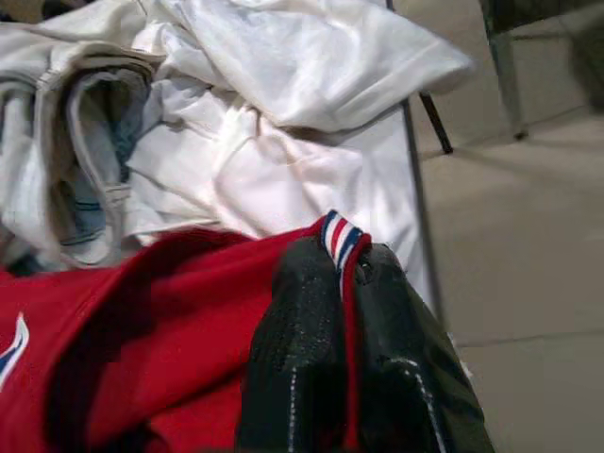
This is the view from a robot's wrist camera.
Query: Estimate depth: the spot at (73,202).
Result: Maybe 0.243 m.
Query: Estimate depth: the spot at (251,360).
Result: Maybe 0.061 m.
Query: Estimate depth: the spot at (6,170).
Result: Maybe 0.239 m.
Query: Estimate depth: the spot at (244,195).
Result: Maybe 0.177 m.
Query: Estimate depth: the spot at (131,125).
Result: Maybe 0.279 m.
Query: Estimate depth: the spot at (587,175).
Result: Maybe 0.845 m.
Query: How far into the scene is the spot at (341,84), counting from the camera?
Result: That's 0.197 m.
